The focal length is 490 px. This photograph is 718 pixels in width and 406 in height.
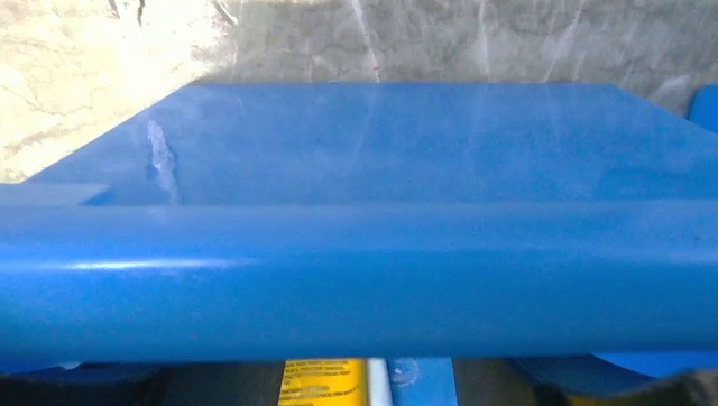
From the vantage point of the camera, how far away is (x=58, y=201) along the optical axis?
0.234 feet

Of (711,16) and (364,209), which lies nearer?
(364,209)

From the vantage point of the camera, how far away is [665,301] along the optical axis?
5.8 centimetres

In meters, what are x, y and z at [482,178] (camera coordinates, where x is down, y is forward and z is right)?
(-0.004, 0.081, 0.021)

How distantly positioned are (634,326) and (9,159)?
0.585ft

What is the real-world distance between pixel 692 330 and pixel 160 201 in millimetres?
76

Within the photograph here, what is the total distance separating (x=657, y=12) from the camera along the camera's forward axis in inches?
5.24

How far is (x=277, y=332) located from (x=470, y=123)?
0.226 feet

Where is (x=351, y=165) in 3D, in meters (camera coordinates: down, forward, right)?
(-0.007, 0.088, -0.001)

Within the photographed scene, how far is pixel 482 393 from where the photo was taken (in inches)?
3.49

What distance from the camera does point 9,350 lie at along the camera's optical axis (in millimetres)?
63

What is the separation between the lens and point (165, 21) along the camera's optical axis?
139 mm

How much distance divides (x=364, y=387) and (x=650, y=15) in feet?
0.499

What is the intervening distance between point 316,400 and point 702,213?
0.456 ft

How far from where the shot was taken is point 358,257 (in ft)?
0.193

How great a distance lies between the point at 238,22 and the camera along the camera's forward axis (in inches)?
5.46

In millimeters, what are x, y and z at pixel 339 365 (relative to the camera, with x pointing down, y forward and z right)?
(55, 164, -6)

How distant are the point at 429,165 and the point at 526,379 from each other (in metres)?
0.040

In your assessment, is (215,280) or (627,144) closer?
(215,280)

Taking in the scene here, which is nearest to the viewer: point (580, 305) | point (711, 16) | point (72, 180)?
point (580, 305)

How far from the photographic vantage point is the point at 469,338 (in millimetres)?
61

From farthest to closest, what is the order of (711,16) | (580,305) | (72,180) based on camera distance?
(711,16) → (72,180) → (580,305)

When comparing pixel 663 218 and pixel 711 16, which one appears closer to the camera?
pixel 663 218
